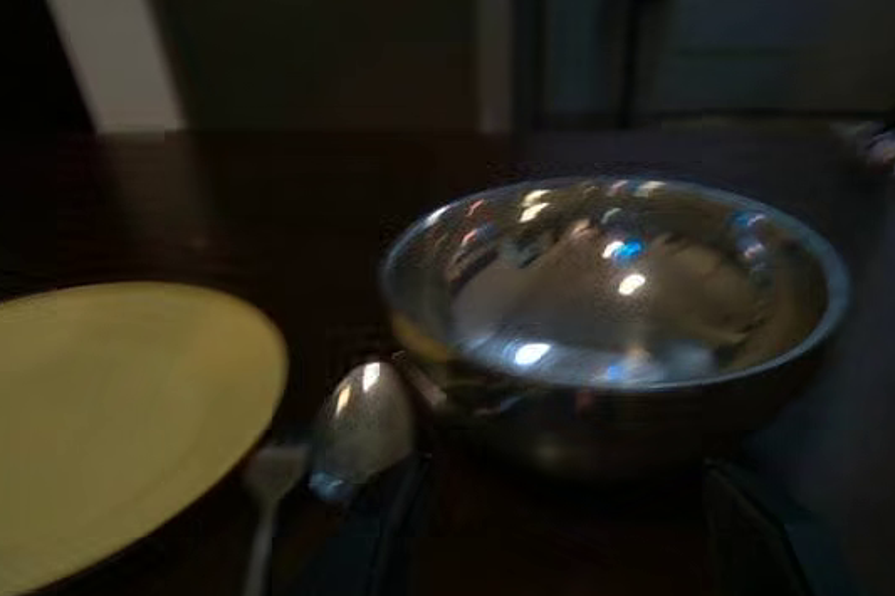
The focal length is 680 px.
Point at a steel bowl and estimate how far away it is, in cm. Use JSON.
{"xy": [615, 311], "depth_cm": 28.2}
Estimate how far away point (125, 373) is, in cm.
29.2
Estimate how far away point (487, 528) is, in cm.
22.2
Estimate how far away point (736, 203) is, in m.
0.271
